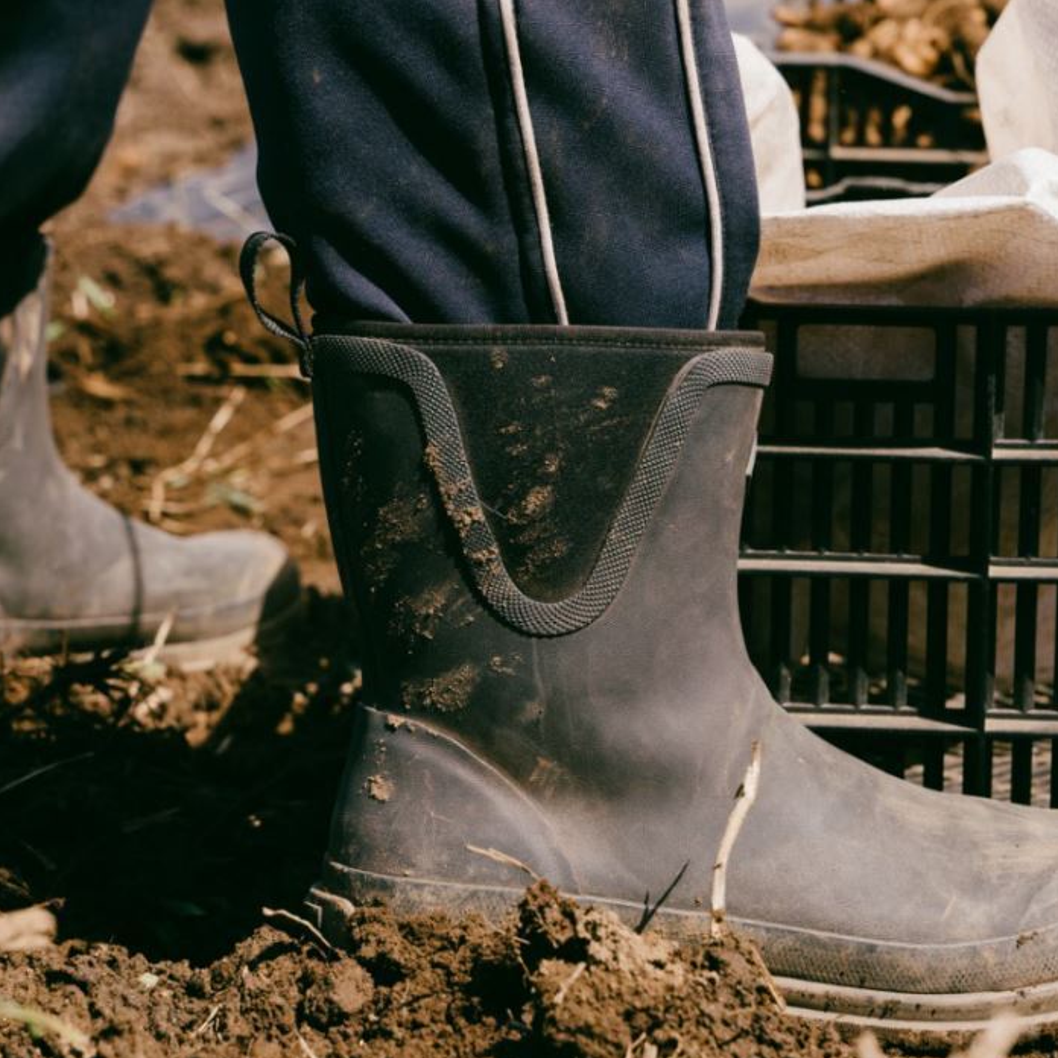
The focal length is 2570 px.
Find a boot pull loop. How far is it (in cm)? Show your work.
Location: (295, 295)
Edges: (256, 233), (307, 376)
Span in pixels = sqrt((307 - 256)^2 + (376 - 233)^2) = 152 px
Physical span: about 5.2 cm
Distance = focal length * physical span / span in pixels = 2570 * 5.2 / 152 = 87.9 cm
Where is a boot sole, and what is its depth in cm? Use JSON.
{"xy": [818, 997], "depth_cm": 87.5}
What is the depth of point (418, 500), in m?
0.858
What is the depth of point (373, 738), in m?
0.887
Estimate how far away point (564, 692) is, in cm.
86.4
